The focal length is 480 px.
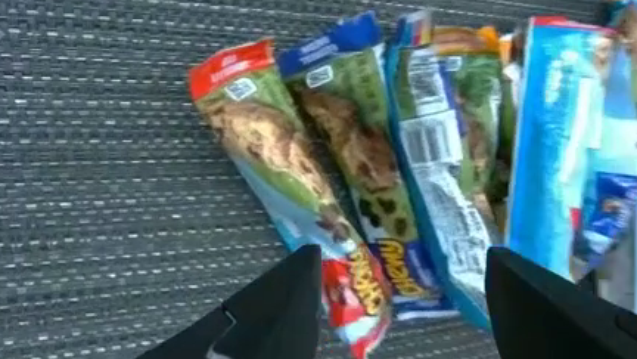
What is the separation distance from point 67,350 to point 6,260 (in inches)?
1.58

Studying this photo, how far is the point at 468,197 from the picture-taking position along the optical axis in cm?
18.0

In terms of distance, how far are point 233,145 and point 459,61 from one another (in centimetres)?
9.7

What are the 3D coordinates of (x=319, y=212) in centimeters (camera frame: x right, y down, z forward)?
(0.1, 1.2, 17.6)

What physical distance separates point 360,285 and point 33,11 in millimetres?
149

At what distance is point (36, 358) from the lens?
18.3 centimetres

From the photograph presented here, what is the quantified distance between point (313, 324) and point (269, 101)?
99 mm

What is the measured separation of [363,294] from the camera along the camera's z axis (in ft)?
0.620

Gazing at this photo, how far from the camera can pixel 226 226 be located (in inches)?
7.71

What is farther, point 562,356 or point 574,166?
point 574,166

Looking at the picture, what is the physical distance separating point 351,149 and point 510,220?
0.245ft

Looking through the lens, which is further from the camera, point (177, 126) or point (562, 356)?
point (177, 126)

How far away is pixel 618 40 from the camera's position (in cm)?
19.3

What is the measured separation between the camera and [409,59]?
0.172m

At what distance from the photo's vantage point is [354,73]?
179mm

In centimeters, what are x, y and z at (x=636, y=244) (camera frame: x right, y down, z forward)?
(15.7, 3.2, 22.1)

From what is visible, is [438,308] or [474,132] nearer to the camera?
[474,132]

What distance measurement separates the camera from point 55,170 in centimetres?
17.5

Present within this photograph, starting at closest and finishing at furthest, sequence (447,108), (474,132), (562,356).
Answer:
(562,356) < (447,108) < (474,132)

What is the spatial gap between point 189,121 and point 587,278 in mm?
226

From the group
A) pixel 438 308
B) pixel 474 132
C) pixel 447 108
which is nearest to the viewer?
pixel 447 108

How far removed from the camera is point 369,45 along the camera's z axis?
178mm

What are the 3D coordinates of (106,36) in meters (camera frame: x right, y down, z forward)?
(-0.073, -0.050, 0.173)
